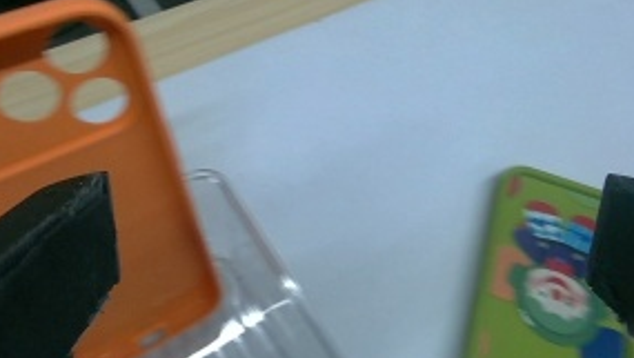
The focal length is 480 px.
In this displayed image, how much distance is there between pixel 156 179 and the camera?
17.7cm

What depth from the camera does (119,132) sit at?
16.0cm

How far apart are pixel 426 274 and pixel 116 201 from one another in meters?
0.16

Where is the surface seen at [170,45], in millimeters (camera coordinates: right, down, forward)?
(-116, -105, 374)

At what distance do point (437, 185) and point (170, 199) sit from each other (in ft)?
0.54

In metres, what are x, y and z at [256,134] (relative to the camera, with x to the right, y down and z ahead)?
(-0.038, -0.028, 0.302)

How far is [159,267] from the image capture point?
0.20 metres

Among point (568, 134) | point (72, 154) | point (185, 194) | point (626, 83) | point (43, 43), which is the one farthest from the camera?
point (626, 83)

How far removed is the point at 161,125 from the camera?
0.16 metres

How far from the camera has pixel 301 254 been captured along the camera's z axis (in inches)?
10.18

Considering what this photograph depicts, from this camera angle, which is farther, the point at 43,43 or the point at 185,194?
the point at 185,194

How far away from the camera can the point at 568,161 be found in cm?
30.3

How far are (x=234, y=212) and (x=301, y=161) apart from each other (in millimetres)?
52

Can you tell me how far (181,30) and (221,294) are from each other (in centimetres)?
24.3

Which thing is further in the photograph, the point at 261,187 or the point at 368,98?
the point at 368,98

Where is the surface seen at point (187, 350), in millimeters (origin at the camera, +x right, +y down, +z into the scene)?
(-60, 80, 228)

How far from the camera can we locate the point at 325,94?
0.32 meters

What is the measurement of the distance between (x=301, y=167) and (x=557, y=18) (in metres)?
0.25

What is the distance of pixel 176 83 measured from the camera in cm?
32.4

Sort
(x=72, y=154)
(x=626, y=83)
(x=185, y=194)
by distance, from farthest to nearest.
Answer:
(x=626, y=83) → (x=185, y=194) → (x=72, y=154)

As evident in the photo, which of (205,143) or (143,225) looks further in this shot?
(205,143)

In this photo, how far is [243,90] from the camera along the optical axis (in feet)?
1.06

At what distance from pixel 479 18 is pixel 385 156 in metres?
0.16
